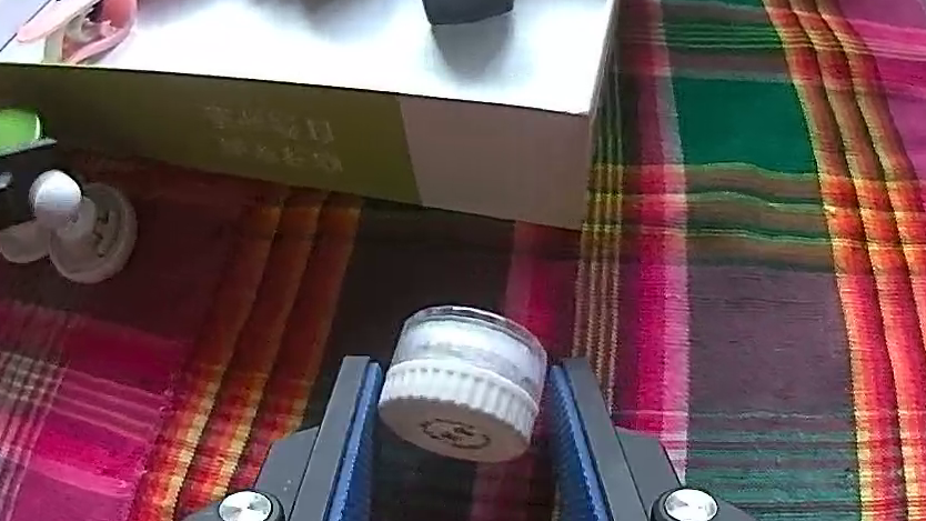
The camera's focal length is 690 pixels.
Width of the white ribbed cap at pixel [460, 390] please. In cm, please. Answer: Approximately 2.6 centimetres.
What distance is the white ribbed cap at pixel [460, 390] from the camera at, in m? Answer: Somewhere near 0.104 metres.
